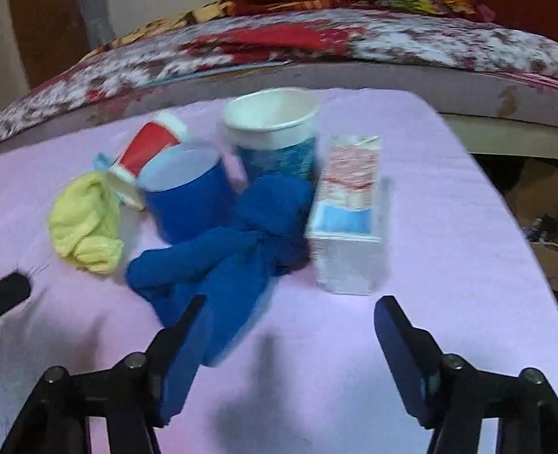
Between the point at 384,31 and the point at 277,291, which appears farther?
the point at 384,31

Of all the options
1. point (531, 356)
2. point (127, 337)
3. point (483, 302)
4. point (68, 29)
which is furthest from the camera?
point (68, 29)

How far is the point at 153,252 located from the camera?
0.189 metres

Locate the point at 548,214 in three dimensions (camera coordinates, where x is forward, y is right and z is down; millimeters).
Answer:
(656, 844, -35)

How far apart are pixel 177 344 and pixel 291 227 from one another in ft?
0.337

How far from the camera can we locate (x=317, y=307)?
175mm

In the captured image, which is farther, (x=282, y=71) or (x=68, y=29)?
(x=68, y=29)

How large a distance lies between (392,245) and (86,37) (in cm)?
240.6

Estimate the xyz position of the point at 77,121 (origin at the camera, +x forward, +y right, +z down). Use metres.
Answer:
(0.538, -0.459, -0.235)

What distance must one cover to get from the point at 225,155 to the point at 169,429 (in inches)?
10.52

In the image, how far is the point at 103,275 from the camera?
0.216 metres

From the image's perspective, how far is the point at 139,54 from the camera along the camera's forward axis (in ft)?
1.587

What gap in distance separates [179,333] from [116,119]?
1.989 ft

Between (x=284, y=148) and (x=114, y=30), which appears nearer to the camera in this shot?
(x=284, y=148)

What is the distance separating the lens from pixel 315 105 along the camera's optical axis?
0.609 ft

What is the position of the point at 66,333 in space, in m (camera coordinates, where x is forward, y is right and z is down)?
(0.178, -0.165, 0.081)

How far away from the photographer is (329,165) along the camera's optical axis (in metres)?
0.192

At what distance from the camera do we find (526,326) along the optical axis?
0.132 m

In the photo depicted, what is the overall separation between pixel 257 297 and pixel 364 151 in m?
0.122

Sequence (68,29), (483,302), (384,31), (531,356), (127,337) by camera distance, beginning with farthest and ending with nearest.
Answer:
(68,29)
(384,31)
(127,337)
(483,302)
(531,356)

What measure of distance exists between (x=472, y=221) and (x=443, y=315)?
0.094 m

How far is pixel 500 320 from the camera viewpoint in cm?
14.1

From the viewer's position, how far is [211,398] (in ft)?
0.465
